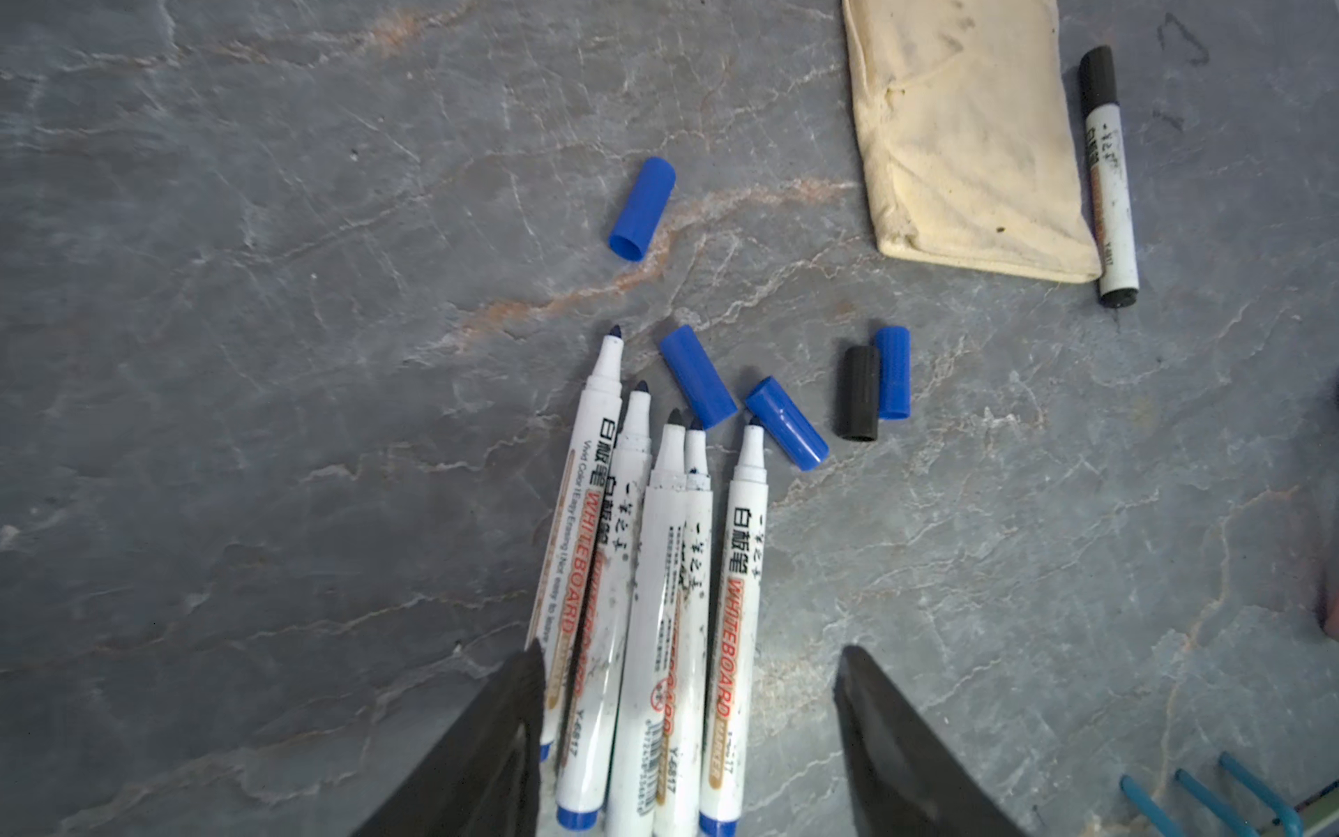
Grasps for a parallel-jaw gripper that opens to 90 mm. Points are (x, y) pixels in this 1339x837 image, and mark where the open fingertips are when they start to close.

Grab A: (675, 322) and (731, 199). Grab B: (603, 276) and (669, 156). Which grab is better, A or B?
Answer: B

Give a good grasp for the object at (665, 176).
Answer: [[598, 190], [684, 241]]

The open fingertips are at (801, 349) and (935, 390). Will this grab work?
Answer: Yes

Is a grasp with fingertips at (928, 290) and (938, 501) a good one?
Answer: No

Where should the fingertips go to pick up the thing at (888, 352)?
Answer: [[817, 374], [918, 398]]

